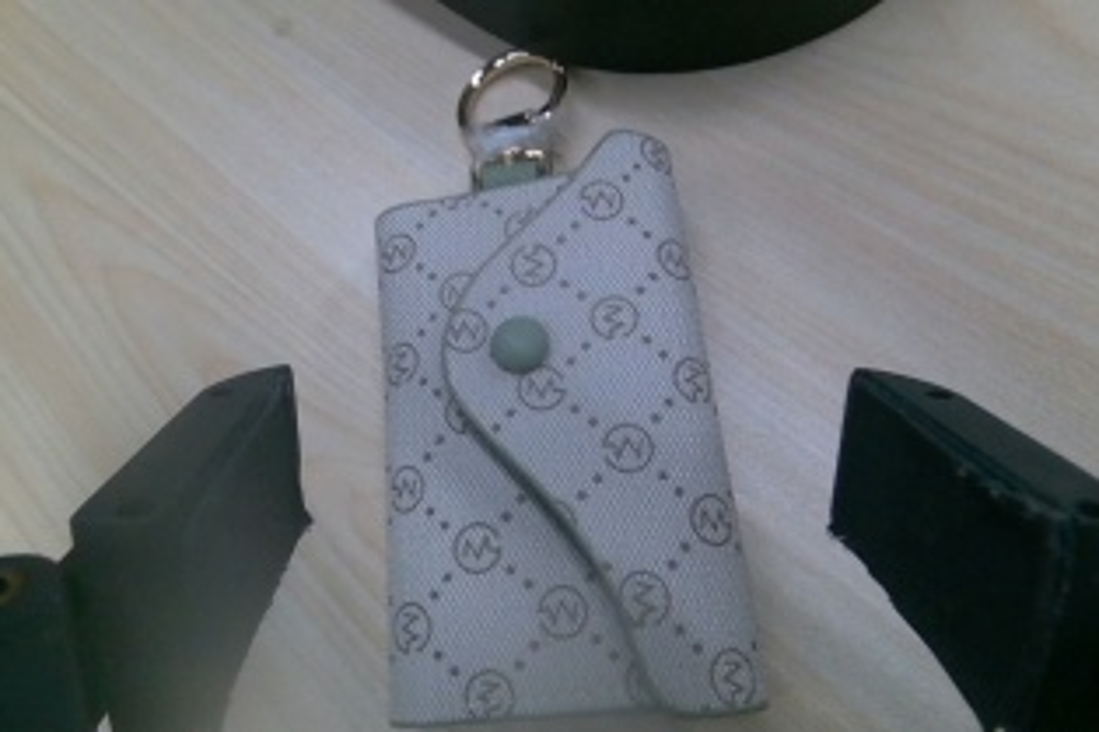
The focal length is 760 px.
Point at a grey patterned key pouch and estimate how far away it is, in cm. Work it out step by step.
Location: (568, 572)
Edge pixels: (557, 175), (577, 711)
Size in pixels = sqrt((577 - 557)**2 + (711 - 175)**2) = 536 px
Real size ~ 9.9 cm
Distance from the camera = focal length * real size / size in pixels = 760 * 9.9 / 536 = 14.0 cm
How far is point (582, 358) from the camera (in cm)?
13.5
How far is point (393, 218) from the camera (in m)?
0.160
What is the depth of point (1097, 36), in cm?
16.2
